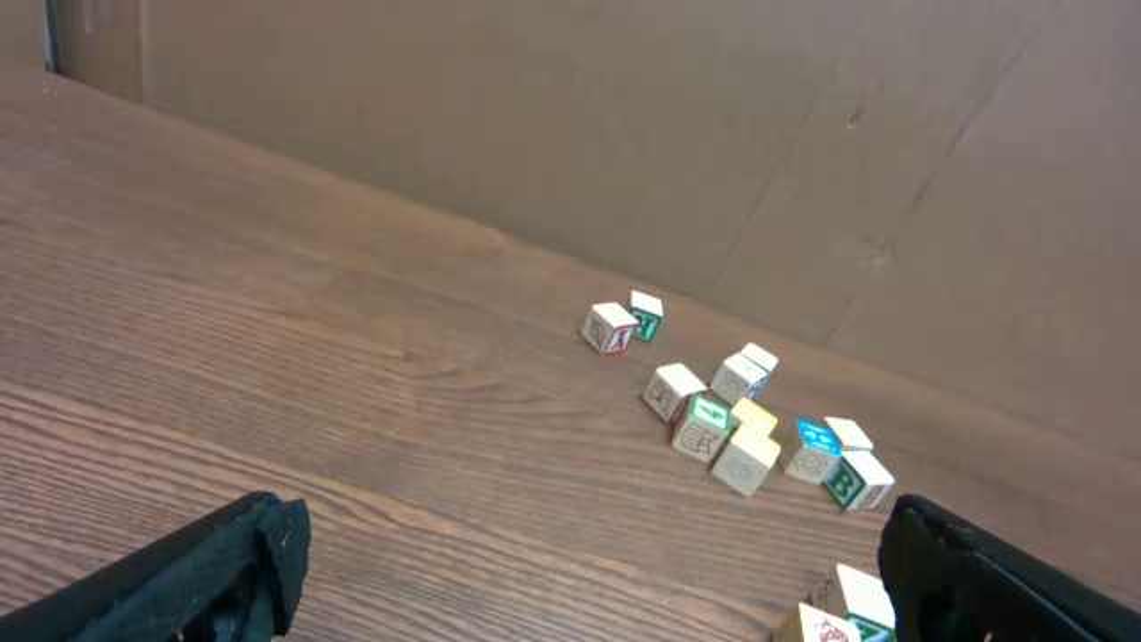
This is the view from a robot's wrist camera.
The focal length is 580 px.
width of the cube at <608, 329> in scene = 4.0 cm.
